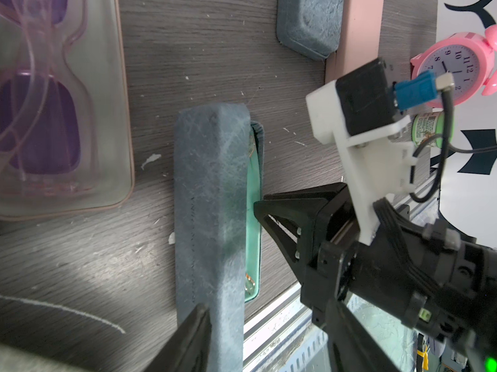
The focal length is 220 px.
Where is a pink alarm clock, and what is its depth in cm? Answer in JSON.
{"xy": [463, 54], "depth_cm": 36.0}
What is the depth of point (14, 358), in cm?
9.5
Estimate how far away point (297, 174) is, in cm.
26.1
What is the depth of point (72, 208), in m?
0.13
